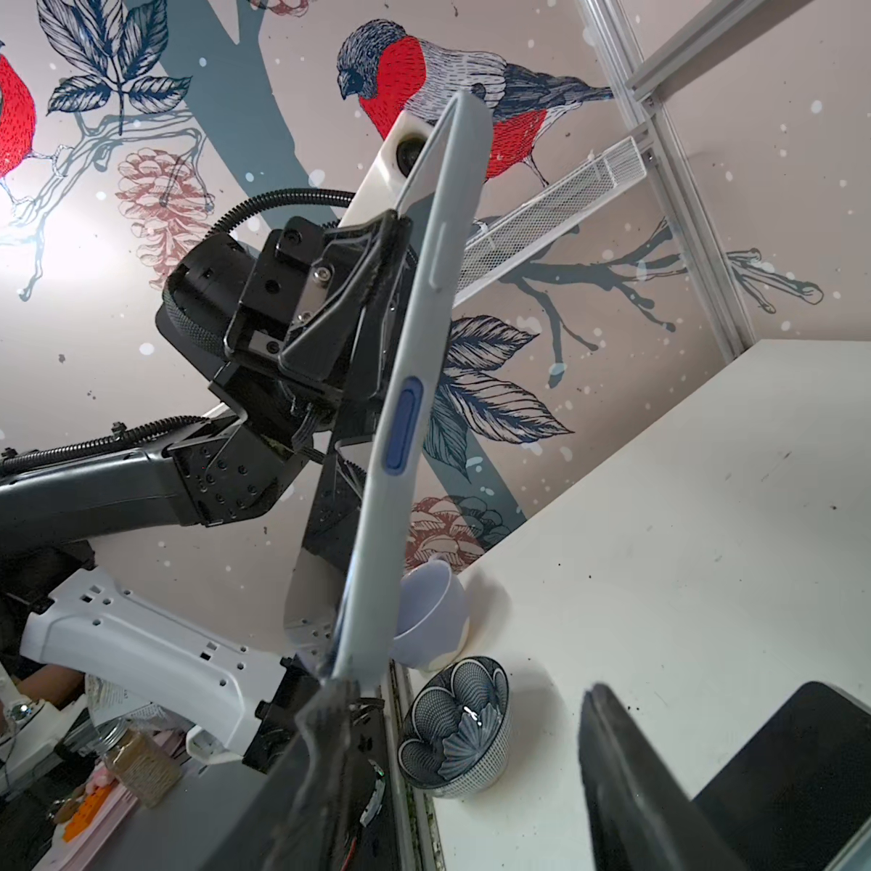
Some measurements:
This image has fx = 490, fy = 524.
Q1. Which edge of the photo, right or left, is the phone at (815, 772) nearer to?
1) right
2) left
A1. 1)

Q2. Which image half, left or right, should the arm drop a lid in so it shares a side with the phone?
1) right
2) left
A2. 1)

